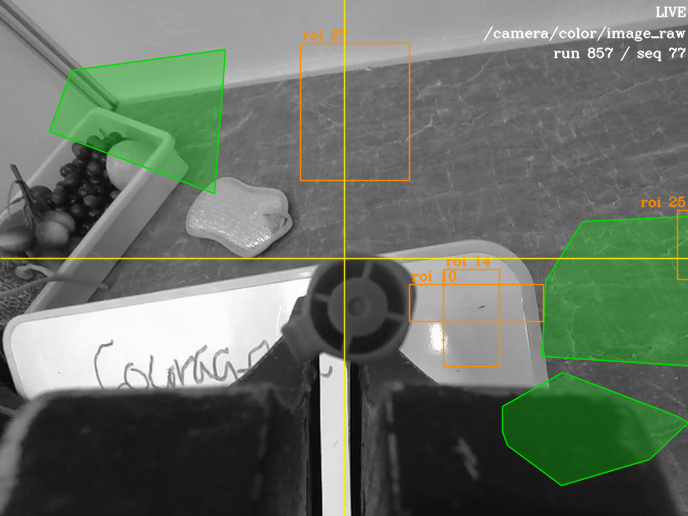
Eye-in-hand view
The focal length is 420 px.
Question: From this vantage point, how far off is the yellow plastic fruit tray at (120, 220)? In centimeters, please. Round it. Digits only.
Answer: 55

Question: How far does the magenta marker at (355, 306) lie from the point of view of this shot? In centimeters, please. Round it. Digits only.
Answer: 7

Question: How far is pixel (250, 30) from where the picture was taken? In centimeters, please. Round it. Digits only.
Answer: 60

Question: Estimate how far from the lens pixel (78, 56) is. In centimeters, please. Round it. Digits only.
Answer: 75

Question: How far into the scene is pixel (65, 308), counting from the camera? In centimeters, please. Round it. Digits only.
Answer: 28

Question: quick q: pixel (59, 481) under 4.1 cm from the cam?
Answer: yes

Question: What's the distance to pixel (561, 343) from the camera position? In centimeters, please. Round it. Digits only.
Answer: 33

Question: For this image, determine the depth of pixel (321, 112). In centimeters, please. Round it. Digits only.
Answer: 57

